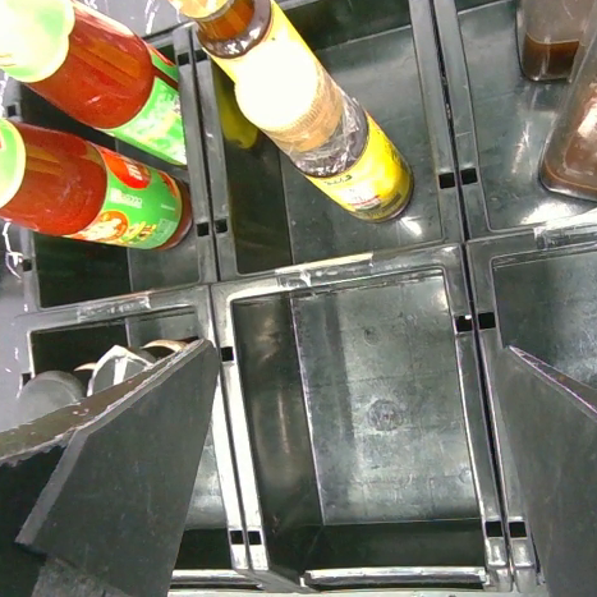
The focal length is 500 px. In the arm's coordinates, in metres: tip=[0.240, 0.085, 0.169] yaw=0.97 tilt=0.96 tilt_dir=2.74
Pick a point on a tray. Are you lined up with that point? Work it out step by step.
Tray: at (370, 33)
Where the gripper would land if it went straight down: (423, 344)
Gap right in the image ~ -0.029 m
Gap up in the image ~ 0.190 m
Image right, in the arm's axes = (cos(yaw), sin(yaw)) = (cos(0.97), sin(0.97)) = (0.565, 0.825)
Image up, in the arm's axes = (-sin(yaw), cos(yaw)) = (-0.825, 0.565)
Move = gap right * image right + gap up * image up = -0.029 * (0.565, 0.825) + 0.190 * (-0.825, 0.565) = (-0.173, 0.083) m
New position = tip + move = (0.240, 0.085) + (-0.173, 0.083) = (0.067, 0.168) m
Distance to move = sqrt((-0.173)**2 + 0.083**2) = 0.192 m
Lined up (within 0.02 m)? 0.192 >= 0.02, so no
